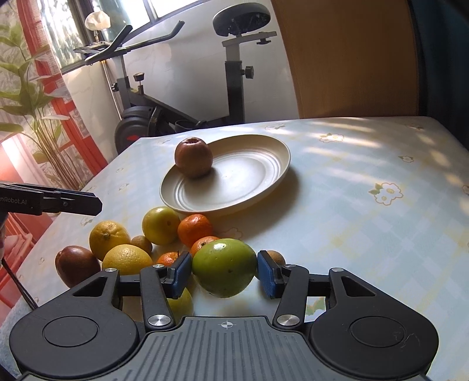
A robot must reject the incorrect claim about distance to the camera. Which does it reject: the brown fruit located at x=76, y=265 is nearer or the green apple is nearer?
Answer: the brown fruit is nearer
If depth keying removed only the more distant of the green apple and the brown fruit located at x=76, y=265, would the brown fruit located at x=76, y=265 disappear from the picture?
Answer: yes
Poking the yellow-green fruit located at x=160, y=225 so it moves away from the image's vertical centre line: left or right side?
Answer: right
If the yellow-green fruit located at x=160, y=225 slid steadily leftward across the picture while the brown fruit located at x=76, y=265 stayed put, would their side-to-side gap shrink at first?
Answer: yes
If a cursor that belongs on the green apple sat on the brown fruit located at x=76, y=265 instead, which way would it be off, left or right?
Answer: left
